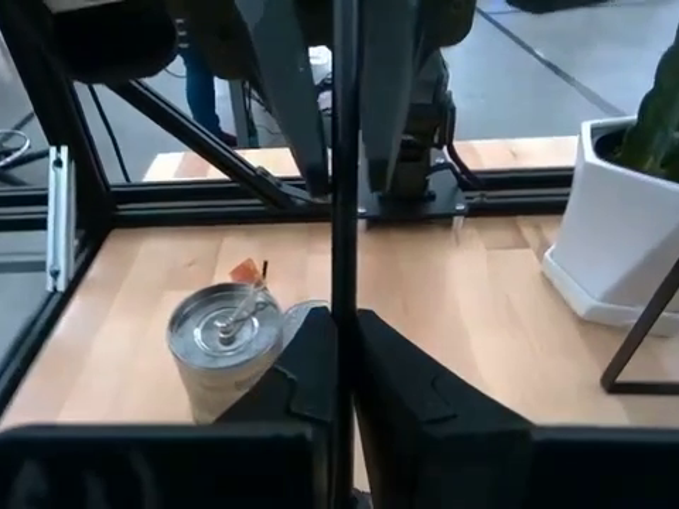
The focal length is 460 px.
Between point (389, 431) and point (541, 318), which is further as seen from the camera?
point (541, 318)

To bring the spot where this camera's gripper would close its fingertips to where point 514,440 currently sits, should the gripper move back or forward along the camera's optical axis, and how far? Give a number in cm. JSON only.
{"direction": "back", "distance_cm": 6.8}

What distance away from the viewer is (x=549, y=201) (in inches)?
20.75

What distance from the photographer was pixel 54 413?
0.340m

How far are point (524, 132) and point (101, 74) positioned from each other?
2.742 meters

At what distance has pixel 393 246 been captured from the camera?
0.492 metres

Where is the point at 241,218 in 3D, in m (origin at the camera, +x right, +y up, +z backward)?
(-0.115, 0.042, -0.525)

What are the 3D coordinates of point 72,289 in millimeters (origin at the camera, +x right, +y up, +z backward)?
(-274, -36, -450)

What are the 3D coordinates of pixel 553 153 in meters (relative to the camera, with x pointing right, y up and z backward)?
(0.278, 0.132, -0.618)

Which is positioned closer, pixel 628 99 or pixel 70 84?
pixel 70 84

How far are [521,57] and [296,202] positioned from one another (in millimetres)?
3661

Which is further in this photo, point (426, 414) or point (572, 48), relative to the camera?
point (572, 48)

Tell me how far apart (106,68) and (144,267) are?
0.354 m

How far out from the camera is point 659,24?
13.128 ft

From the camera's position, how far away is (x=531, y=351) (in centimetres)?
38.5

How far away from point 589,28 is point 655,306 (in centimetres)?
458.8

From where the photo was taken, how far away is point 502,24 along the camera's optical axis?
13.934ft

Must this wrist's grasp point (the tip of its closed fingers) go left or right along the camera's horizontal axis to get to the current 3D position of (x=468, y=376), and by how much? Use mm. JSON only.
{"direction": "right", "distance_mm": 98}

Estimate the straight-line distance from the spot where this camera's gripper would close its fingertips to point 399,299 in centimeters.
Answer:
32.8

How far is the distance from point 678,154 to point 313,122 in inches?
13.14

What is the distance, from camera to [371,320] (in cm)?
10.0

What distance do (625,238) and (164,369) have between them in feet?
1.211

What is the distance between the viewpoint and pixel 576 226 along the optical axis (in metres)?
0.390

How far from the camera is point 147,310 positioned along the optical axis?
16.67 inches

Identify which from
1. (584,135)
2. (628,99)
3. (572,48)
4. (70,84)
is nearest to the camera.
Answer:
(584,135)

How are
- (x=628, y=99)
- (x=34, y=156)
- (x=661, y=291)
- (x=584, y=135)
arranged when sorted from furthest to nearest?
1. (x=628, y=99)
2. (x=34, y=156)
3. (x=584, y=135)
4. (x=661, y=291)

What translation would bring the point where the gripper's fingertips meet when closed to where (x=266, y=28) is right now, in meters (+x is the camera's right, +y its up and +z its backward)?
(-0.021, 0.076, -0.006)
